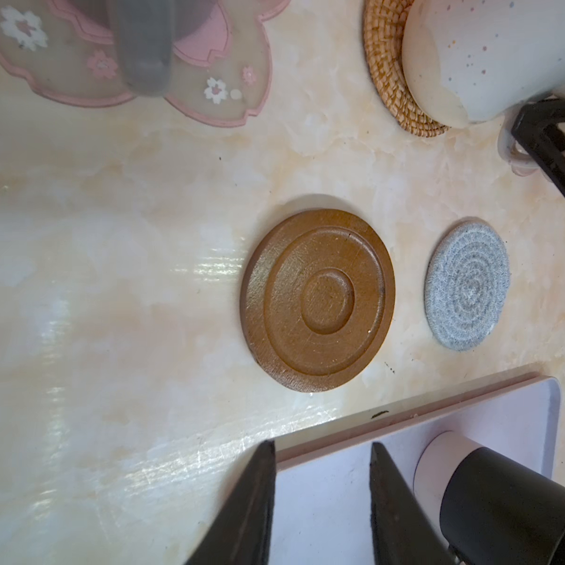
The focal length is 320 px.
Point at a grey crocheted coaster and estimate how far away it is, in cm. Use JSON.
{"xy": [467, 277], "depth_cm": 27.2}
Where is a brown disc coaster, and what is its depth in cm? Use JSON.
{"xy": [317, 291], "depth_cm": 20.2}
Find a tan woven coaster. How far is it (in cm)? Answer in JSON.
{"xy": [380, 26], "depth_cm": 20.4}
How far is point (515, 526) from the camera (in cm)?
20.0
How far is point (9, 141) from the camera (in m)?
0.130
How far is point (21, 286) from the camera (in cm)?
13.7
